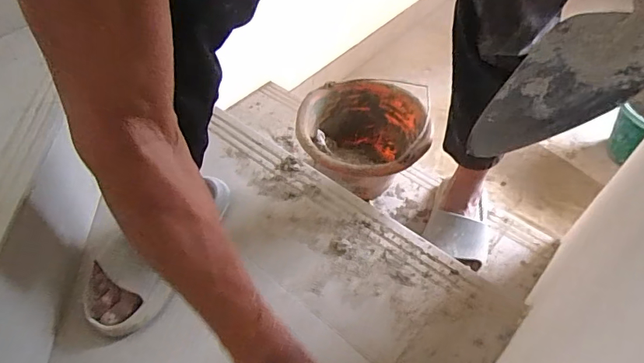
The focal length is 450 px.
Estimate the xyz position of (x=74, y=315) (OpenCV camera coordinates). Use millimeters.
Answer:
(-326, 177, 547)

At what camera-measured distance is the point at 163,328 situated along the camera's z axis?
561 mm

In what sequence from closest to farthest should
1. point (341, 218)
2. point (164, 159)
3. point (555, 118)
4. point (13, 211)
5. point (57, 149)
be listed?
point (164, 159) < point (555, 118) < point (13, 211) < point (57, 149) < point (341, 218)

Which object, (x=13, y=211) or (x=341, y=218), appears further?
(x=341, y=218)

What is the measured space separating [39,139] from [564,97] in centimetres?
55.7

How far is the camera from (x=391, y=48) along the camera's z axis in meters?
1.564

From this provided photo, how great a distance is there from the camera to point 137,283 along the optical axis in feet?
1.779

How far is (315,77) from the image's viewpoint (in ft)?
4.430

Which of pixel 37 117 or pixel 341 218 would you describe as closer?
pixel 37 117

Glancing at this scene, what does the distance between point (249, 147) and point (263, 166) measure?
2.07 inches

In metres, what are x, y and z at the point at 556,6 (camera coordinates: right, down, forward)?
(0.266, -0.201, 0.558)

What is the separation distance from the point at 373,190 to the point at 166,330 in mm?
487

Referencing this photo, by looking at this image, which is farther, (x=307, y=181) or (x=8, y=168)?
(x=307, y=181)

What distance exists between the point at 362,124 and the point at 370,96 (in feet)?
0.257

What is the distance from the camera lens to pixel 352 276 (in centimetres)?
63.0

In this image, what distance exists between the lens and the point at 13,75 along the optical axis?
2.556 feet

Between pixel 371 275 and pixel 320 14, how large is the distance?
870 millimetres

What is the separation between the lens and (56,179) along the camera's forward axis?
53.5 cm

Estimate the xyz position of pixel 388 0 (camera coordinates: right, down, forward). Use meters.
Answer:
(0.205, -0.578, 1.478)

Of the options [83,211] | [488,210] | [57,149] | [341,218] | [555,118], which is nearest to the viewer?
[555,118]

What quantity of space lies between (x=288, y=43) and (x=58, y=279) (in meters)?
0.851

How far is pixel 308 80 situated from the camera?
4.373 feet

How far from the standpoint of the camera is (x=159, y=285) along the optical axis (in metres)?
0.562
